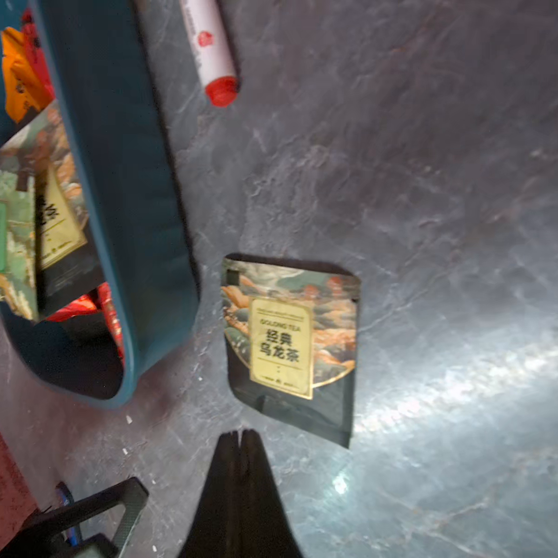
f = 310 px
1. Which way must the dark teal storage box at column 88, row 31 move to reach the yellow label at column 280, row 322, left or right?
Right.
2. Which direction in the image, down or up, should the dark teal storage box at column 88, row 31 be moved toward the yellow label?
Down.
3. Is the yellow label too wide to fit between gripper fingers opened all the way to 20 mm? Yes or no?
Yes.
